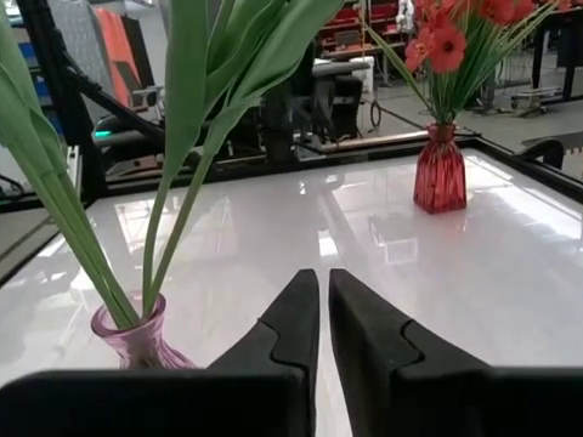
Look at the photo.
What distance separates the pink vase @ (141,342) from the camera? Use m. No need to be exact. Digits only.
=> 0.16
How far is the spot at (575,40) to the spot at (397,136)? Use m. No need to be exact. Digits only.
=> 4.02
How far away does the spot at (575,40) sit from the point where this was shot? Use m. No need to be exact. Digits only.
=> 3.61
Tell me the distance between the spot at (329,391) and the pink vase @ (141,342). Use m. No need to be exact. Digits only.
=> 0.16
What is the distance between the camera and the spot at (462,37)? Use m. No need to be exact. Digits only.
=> 0.41
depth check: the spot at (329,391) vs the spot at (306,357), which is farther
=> spot at (329,391)
